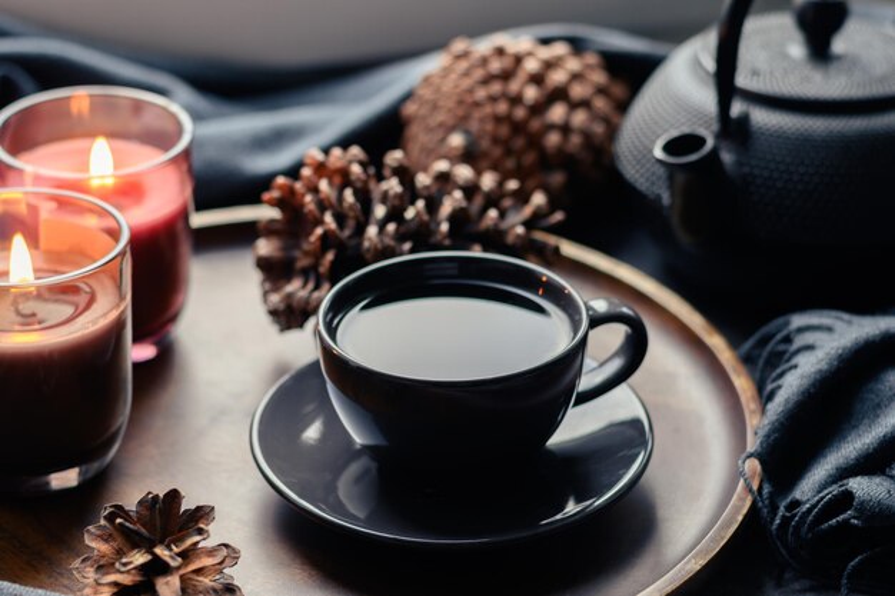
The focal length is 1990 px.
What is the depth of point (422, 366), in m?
0.722
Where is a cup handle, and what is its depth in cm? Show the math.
Location: (619, 356)
Opposite edges: (598, 396), (625, 305)
Size in pixels = √((625 − 598)² + (396 − 305)²) = 95 px
Physical size ≈ 3.6 cm
Distance from the camera = focal length × physical size / size in pixels = 1990 × 3.6 / 95 = 75.4 cm
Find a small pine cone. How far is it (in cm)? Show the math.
Location: (383, 220)
Opposite edges: (255, 243), (546, 195)
Size in pixels = √((546 − 255)² + (243 − 195)²) = 295 px
Physical size ≈ 12.7 cm
Distance from the camera = focal length × physical size / size in pixels = 1990 × 12.7 / 295 = 85.7 cm
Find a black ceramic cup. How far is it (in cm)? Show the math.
Location: (441, 380)
Opposite edges: (320, 363), (644, 349)
Size in pixels = √((644 − 320)² + (363 − 349)²) = 324 px
Physical size ≈ 11.8 cm
Distance from the camera = focal length × physical size / size in pixels = 1990 × 11.8 / 324 = 72.5 cm
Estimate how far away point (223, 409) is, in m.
0.814
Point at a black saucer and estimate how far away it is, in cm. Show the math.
Location: (435, 505)
Opposite edges: (258, 465), (638, 479)
Size in pixels = √((638 − 258)² + (479 − 465)²) = 380 px
Physical size ≈ 14.1 cm
Distance from the camera = focal length × physical size / size in pixels = 1990 × 14.1 / 380 = 73.8 cm
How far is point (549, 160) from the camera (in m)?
1.032
